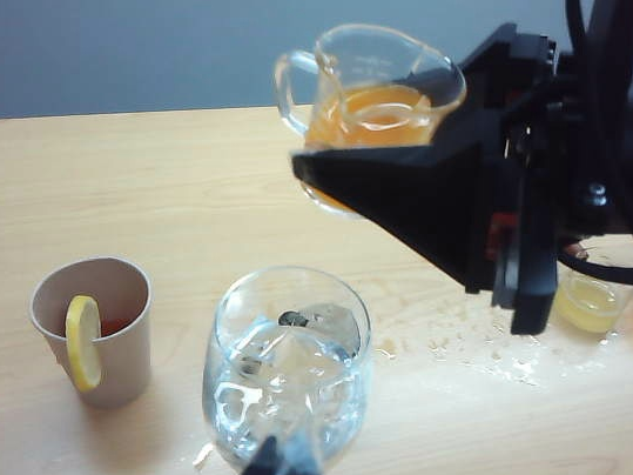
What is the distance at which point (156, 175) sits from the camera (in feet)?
2.01

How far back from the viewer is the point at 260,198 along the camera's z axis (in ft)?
1.97

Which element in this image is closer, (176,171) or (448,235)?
(448,235)

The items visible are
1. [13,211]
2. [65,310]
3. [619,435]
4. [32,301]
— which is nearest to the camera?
[32,301]

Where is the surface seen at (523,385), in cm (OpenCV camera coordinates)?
(17.4, 12.4, 44.2)

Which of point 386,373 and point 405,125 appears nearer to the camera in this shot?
point 405,125

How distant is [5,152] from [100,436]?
15.37 inches

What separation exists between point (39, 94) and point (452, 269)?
2.085 ft

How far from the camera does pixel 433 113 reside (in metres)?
0.20

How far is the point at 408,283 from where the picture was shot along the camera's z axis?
52.0 centimetres

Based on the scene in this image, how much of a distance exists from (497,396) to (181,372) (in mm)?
256

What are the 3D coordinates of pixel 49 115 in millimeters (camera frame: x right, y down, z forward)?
(-332, -152, 682)

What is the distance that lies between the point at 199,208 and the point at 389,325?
0.793 ft

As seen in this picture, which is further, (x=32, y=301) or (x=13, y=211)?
(x=13, y=211)

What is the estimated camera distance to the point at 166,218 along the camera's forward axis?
1.838 feet

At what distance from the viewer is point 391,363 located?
447 millimetres

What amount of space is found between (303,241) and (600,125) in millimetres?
400

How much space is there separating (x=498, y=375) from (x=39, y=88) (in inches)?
23.89

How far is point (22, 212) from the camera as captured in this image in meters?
0.55

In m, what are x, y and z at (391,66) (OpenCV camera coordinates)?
(0.031, -0.070, 0.220)

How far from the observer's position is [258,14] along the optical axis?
66.8 centimetres

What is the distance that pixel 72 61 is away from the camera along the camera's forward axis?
0.65 m

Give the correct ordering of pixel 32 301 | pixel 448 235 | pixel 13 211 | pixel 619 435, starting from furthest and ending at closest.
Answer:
pixel 13 211
pixel 619 435
pixel 32 301
pixel 448 235
